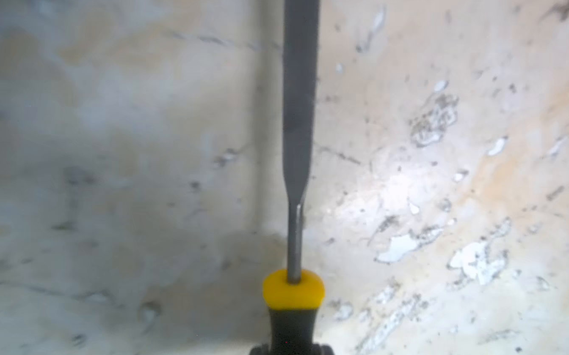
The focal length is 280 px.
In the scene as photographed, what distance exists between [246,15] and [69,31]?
42 mm

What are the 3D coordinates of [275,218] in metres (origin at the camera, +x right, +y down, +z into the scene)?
(-0.003, 0.012, 0.090)

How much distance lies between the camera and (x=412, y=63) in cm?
8.2

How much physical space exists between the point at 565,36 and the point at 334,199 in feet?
0.272

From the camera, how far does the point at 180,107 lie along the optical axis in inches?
3.09

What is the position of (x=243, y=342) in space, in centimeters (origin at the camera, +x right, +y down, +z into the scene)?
(-1.5, 5.7, 10.1)

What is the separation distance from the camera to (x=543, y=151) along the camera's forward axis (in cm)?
9.5

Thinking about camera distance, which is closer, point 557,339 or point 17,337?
point 17,337

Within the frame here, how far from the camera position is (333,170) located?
8.8 centimetres

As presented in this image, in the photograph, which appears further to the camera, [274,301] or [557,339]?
[557,339]

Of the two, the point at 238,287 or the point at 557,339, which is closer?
the point at 238,287

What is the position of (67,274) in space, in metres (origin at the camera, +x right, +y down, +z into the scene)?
(-0.066, 0.028, 0.087)

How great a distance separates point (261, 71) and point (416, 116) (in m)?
0.048

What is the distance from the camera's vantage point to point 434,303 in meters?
0.106

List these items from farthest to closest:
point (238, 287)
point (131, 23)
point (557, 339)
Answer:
point (557, 339)
point (238, 287)
point (131, 23)

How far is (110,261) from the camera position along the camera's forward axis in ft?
0.288

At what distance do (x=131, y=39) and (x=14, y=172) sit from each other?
46 millimetres

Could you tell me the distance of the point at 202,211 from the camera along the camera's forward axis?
3.40 inches

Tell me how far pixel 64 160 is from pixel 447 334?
0.480 feet

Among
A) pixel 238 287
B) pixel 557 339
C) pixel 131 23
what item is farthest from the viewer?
pixel 557 339

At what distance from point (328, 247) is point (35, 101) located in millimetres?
89

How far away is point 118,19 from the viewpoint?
72 millimetres

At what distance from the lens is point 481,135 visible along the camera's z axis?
90 millimetres
